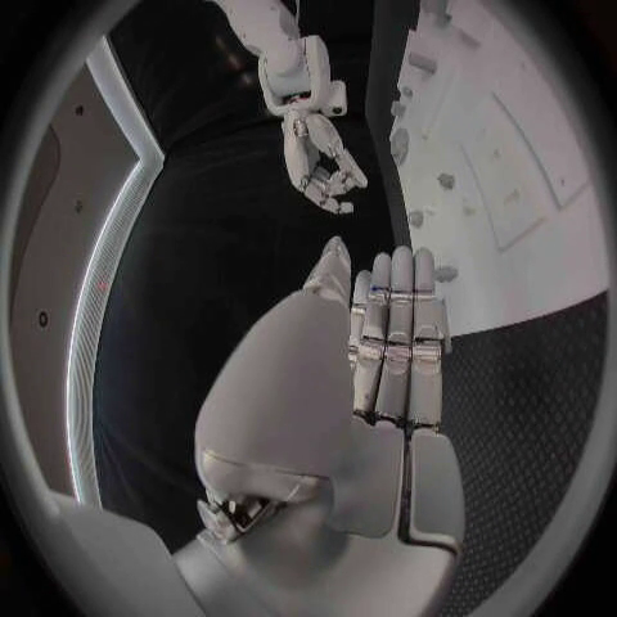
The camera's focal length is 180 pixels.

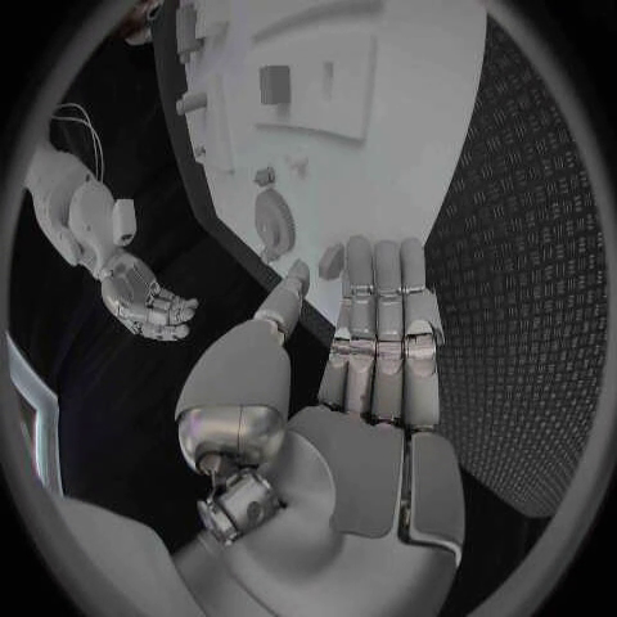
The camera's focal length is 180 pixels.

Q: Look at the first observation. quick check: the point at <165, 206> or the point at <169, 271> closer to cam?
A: point at <169, 271>
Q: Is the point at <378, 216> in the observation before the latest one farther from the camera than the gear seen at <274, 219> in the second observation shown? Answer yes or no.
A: Yes.
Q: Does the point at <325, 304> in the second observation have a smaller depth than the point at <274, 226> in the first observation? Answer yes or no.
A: Yes.
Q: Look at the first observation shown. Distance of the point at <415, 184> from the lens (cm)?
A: 24.7
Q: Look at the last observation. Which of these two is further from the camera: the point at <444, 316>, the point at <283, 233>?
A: point at <283, 233>
